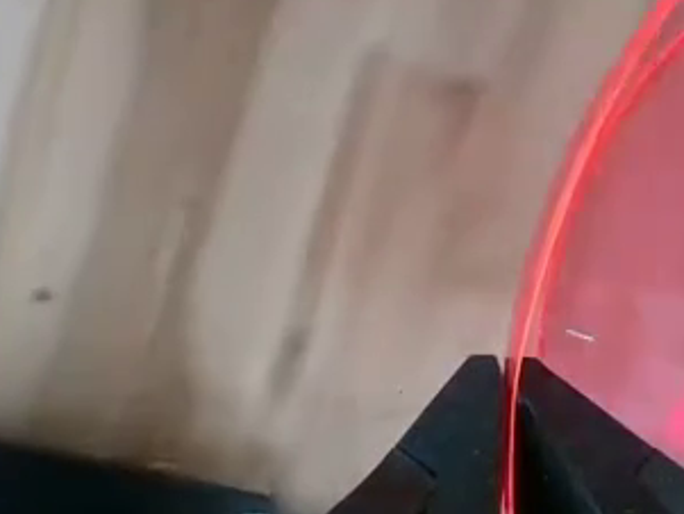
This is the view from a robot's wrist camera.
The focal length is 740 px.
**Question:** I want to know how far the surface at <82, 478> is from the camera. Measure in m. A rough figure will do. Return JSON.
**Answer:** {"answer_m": 0.26}

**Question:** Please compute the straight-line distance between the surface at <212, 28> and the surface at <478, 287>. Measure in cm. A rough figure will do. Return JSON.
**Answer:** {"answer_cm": 13}

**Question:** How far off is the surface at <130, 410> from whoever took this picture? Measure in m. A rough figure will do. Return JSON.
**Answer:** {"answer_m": 0.27}

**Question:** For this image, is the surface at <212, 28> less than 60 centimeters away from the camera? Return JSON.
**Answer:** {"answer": true}

